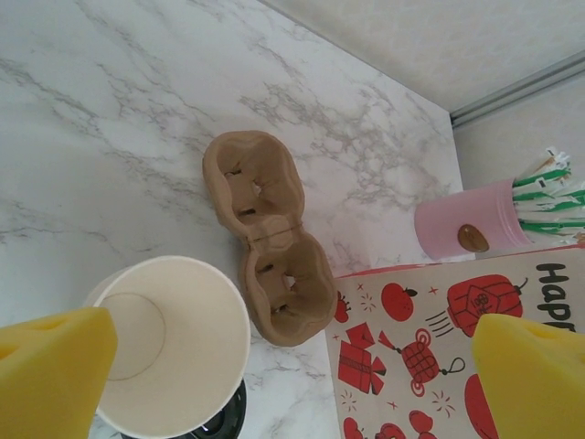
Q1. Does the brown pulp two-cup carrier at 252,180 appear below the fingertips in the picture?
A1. no

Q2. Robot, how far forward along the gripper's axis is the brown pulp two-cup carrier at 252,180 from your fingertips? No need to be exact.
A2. approx. 30cm

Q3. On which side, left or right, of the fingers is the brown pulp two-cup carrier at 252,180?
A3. left

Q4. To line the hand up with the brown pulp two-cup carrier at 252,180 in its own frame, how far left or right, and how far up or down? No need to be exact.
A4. 5cm left, 9cm down

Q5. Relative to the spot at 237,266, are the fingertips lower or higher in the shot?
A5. lower

